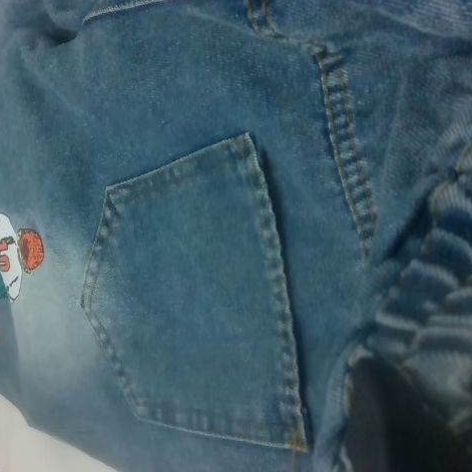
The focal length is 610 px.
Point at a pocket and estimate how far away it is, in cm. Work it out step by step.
Pixel: (184, 299)
Opposite edges: (163, 168), (206, 433)
Size in pixels = √((206 - 163)² + (433 - 168)²) = 268 px
Physical size ≈ 11.4 cm
Distance = focal length · physical size / size in pixels = 610 · 11.4 / 268 = 25.9 cm
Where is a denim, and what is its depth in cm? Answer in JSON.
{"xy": [250, 178], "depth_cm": 22.1}
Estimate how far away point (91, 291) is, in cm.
31.0
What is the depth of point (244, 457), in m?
0.24
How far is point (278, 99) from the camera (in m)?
0.20
